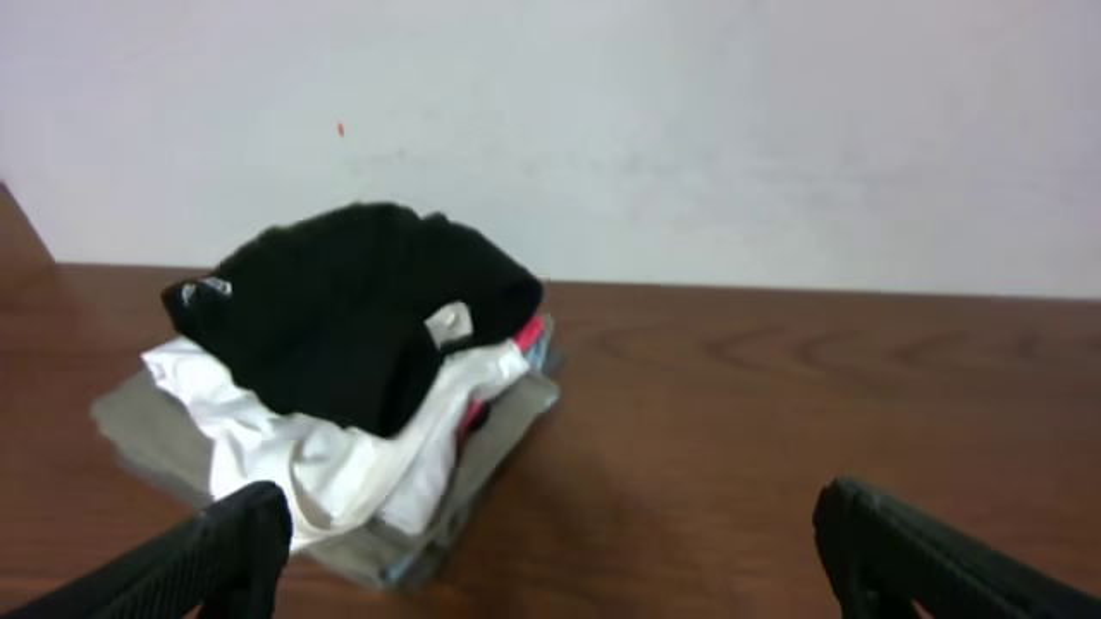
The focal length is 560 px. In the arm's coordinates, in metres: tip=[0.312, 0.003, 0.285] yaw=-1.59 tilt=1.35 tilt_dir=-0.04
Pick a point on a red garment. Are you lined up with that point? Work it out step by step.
Red garment: at (523, 336)
Going straight down, the gripper lands: below the picture
Offset right in the picture ≈ -0.008 m
Offset up in the picture ≈ 0.274 m
Picture right, in the arm's axes = (cos(yaw), sin(yaw)) = (cos(-1.59), sin(-1.59)) = (-0.019, -1.000)
Picture up, in the arm's axes = (-sin(yaw), cos(yaw)) = (1.000, -0.019)
Move = offset right × picture right + offset up × picture up = -0.008 × (-0.019, -1.000) + 0.274 × (1.000, -0.019) = (0.274, 0.003) m
Goal = tip + move = (0.312, 0.003) + (0.274, 0.003) = (0.586, 0.006) m
Length of the move = √(0.274² + 0.003²) = 0.274 m
Lined up (within 0.02 m)? 0.274 ≥ 0.02, so no
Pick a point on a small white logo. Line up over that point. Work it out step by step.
Small white logo: at (205, 288)
Going straight down, the gripper lands: below the picture
Offset right in the picture ≈ -0.229 m
Offset up in the picture ≈ 0.255 m
Picture right, in the arm's axes = (cos(yaw), sin(yaw)) = (cos(-1.59), sin(-1.59)) = (-0.019, -1.000)
Picture up, in the arm's axes = (-sin(yaw), cos(yaw)) = (1.000, -0.019)
Move = offset right × picture right + offset up × picture up = -0.229 × (-0.019, -1.000) + 0.255 × (1.000, -0.019) = (0.259, 0.224) m
Goal = tip + move = (0.312, 0.003) + (0.259, 0.224) = (0.571, 0.227) m
Length of the move = √(0.259² + 0.224²) = 0.342 m
Already lined up (within 0.02 m)? 0.342 ≥ 0.02, so no
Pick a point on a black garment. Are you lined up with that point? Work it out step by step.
Black garment: at (353, 310)
Going straight down, the gripper lands: below the picture
Offset right in the picture ≈ -0.124 m
Offset up in the picture ≈ 0.240 m
Picture right, in the arm's axes = (cos(yaw), sin(yaw)) = (cos(-1.59), sin(-1.59)) = (-0.019, -1.000)
Picture up, in the arm's axes = (-sin(yaw), cos(yaw)) = (1.000, -0.019)
Move = offset right × picture right + offset up × picture up = -0.124 × (-0.019, -1.000) + 0.240 × (1.000, -0.019) = (0.242, 0.119) m
Goal = tip + move = (0.312, 0.003) + (0.242, 0.119) = (0.554, 0.122) m
Length of the move = √(0.242² + 0.119²) = 0.270 m
Lined up (within 0.02 m)? 0.270 ≥ 0.02, so no
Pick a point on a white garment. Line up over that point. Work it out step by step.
White garment: at (327, 456)
Going straight down, the gripper lands: below the picture
Offset right in the picture ≈ -0.121 m
Offset up in the picture ≈ 0.153 m
Picture right, in the arm's axes = (cos(yaw), sin(yaw)) = (cos(-1.59), sin(-1.59)) = (-0.019, -1.000)
Picture up, in the arm's axes = (-sin(yaw), cos(yaw)) = (1.000, -0.019)
Move = offset right × picture right + offset up × picture up = -0.121 × (-0.019, -1.000) + 0.153 × (1.000, -0.019) = (0.155, 0.118) m
Goal = tip + move = (0.312, 0.003) + (0.155, 0.118) = (0.467, 0.121) m
Length of the move = √(0.155² + 0.118²) = 0.195 m
Already lined up (within 0.02 m)? 0.195 ≥ 0.02, so no
